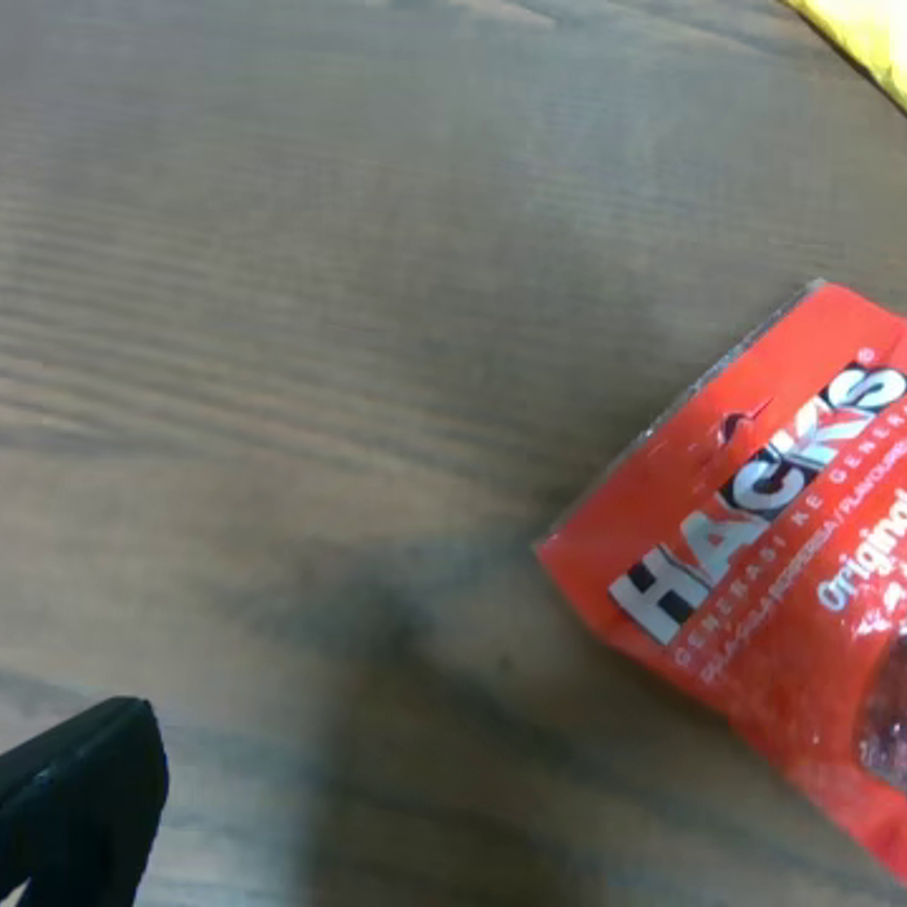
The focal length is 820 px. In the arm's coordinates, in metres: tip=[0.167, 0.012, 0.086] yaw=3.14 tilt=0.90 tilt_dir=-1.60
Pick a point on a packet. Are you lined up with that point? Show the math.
Packet: pixel (810, 553)
Going straight down, the gripper lands at: (512, 792)
Gap right in the picture ~ 0.063 m
Gap up in the picture ~ 0.047 m
Picture right, in the arm's axes = (cos(yaw), sin(yaw)) = (cos(3.14), sin(3.14)) = (-1.000, 0.002)
Picture up, in the arm's axes = (-sin(yaw), cos(yaw)) = (-0.002, -1.000)
Move = gap right * picture right + gap up * picture up = 0.063 * (-1.000, 0.002) + 0.047 * (-0.002, -1.000) = (-0.063, -0.047) m
Target = tip + move = (0.167, 0.012) + (-0.063, -0.047) = (0.104, -0.035) m
Distance to move = sqrt((-0.063)**2 + (-0.047)**2) = 0.079 m
Lined up (within 0.02 m)? 0.079 >= 0.02, so no
